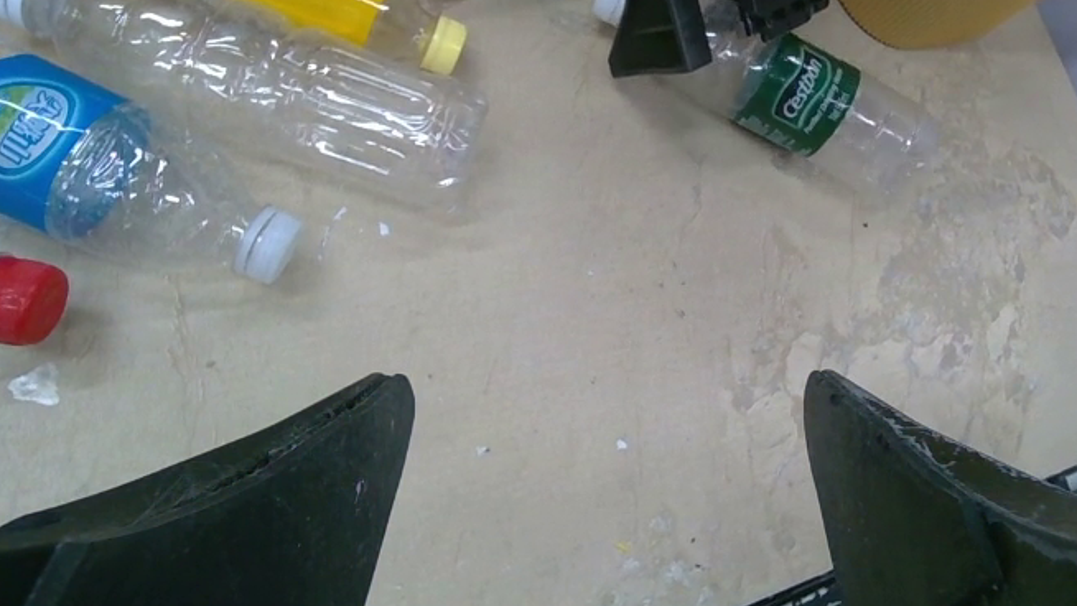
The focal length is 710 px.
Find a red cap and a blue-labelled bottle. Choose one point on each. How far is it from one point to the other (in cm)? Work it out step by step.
Red cap: pixel (17, 297), depth ≈ 25.2 cm
Blue-labelled bottle: pixel (51, 153), depth ≈ 25.9 cm
Gap in the image plane ≈ 5.3 cm
Depth gap = 25.9 - 25.2 = 0.7 cm
Distance = √(gap in the image plane² + depth gap²) = √(5.3² + 0.7²) = 5.3 cm
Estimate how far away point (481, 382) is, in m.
0.353
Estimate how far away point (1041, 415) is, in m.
0.501
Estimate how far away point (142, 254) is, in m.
0.291
